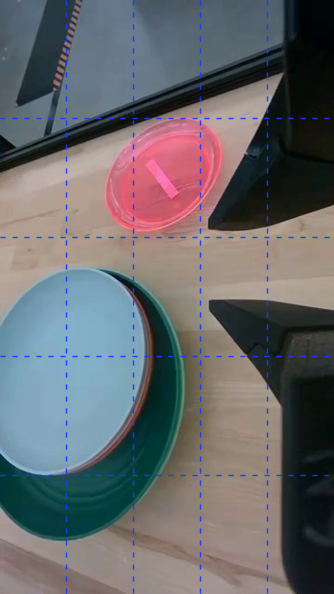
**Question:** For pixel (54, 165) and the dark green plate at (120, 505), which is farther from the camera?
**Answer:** pixel (54, 165)

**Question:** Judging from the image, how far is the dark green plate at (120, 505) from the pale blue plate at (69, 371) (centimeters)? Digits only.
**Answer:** 12.7

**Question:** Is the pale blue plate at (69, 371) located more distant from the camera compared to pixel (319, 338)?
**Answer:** yep

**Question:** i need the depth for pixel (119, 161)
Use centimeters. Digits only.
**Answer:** 40.4

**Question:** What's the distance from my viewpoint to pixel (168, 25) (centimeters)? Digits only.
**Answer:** 188.8

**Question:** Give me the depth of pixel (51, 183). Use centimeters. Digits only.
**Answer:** 46.7

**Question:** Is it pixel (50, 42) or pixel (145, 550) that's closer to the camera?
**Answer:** pixel (145, 550)

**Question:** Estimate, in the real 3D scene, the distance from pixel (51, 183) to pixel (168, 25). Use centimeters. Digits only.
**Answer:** 210.8

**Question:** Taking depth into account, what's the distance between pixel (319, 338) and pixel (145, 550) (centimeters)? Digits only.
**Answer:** 30.2

